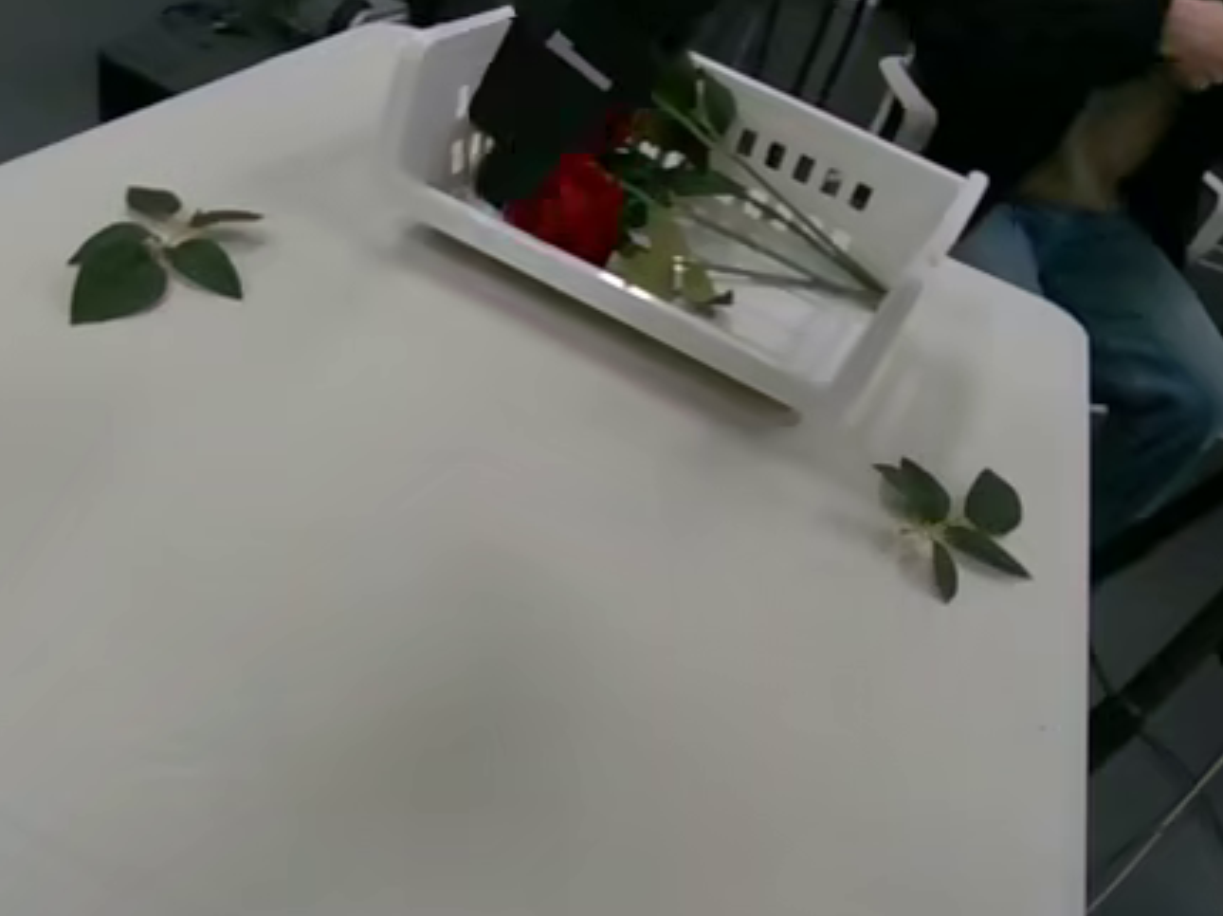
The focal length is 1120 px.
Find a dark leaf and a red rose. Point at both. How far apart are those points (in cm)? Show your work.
Dark leaf: pixel (991, 504), depth ~ 71.8 cm
Red rose: pixel (578, 206), depth ~ 73.0 cm
Difference in the image plane ~ 33.1 cm
Depth difference = 73.0 - 71.8 = 1.2 cm
Total distance = sqrt(difference in the image plane**2 + depth difference**2) = sqrt(33.1**2 + 1.2**2) = 33.1 cm
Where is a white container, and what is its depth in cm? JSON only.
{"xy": [903, 220], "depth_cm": 86.5}
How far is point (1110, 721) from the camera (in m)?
1.354
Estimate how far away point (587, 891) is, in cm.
43.7
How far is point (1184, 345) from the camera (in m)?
1.375
